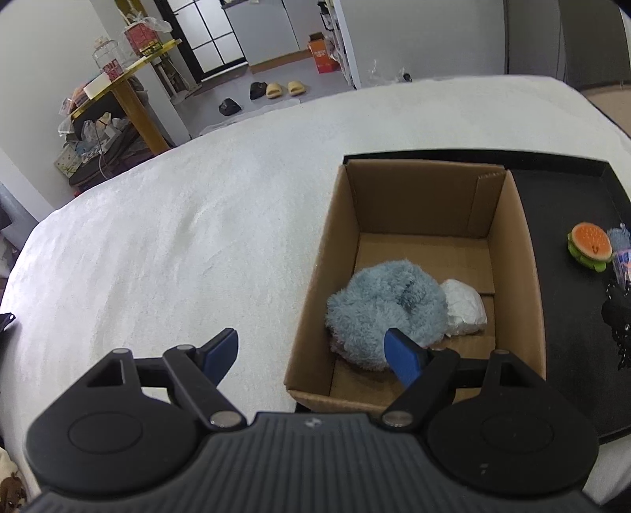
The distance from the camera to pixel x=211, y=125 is 163.5 centimeters.
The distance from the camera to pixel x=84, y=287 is 42.5 centimeters.
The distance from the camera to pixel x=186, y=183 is 49.6 centimeters.
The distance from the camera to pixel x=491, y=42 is 97.1 centimeters.
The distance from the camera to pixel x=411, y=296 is 19.5 centimeters.
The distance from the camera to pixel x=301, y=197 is 37.9 centimeters.
